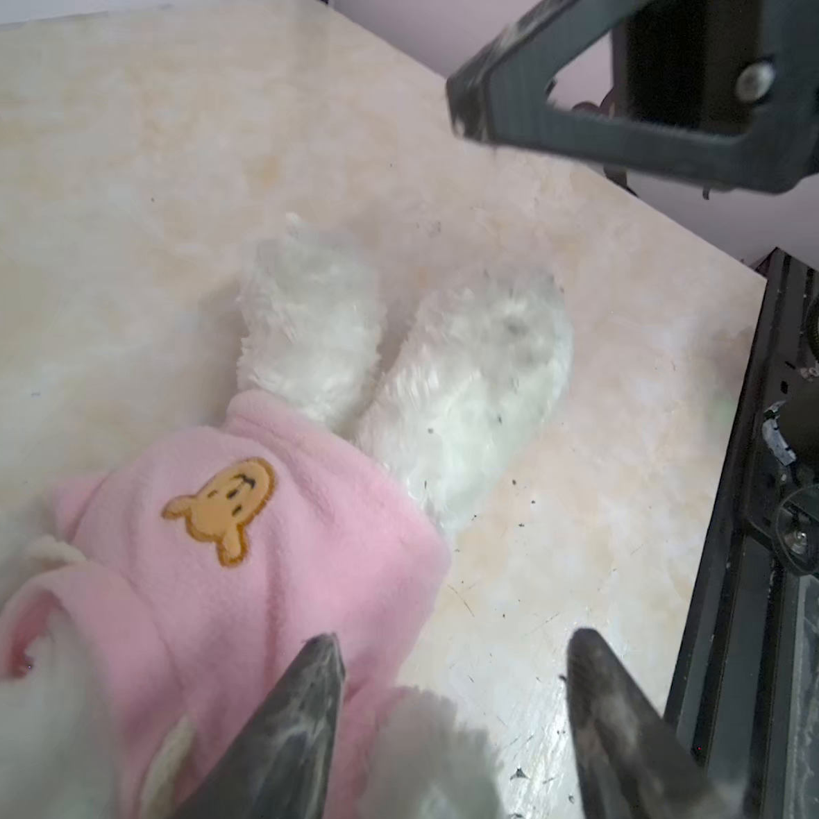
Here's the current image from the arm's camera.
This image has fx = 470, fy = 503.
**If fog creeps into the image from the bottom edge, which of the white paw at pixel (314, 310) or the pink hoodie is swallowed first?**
the pink hoodie

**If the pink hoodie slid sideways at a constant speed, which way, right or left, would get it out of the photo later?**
right

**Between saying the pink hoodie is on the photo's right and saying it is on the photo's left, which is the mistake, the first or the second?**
the first

